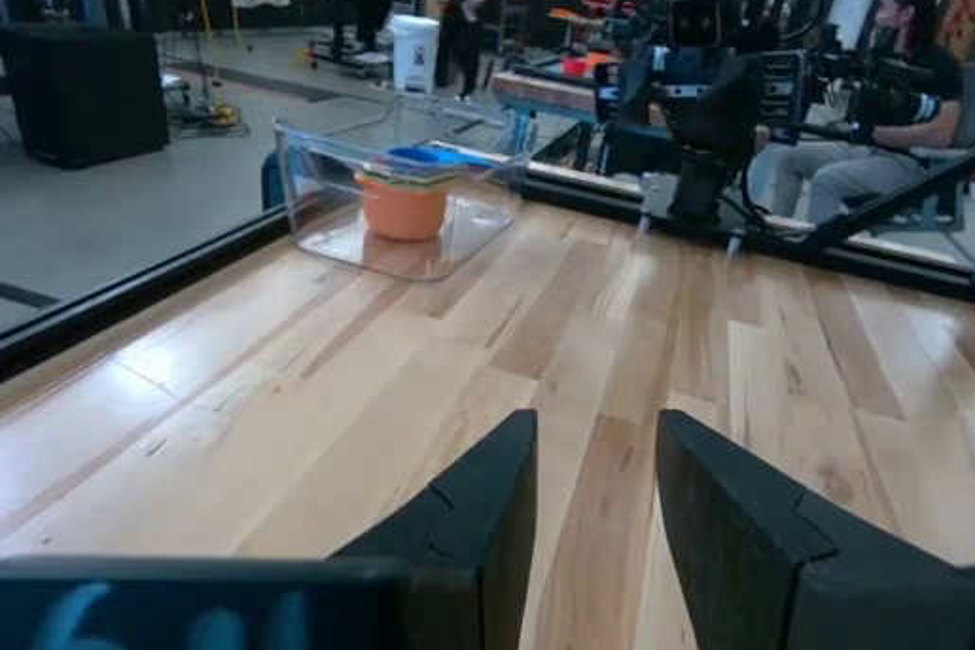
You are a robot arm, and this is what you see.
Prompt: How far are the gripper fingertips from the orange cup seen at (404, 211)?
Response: 44.2 cm

